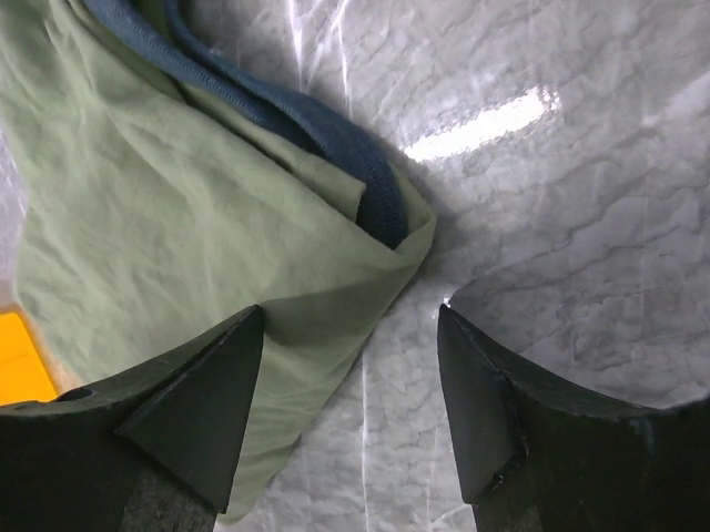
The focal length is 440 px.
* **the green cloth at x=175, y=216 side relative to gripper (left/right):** left
